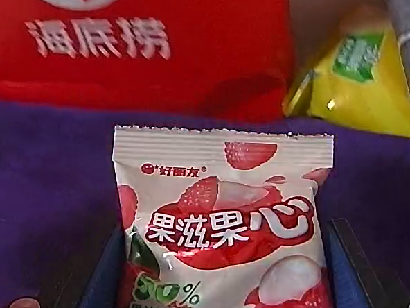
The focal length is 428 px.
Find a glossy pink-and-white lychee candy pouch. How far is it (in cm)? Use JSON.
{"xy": [224, 242], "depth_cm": 10.4}
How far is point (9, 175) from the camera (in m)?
0.288
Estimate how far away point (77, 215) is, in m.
0.261
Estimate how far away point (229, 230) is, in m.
0.106
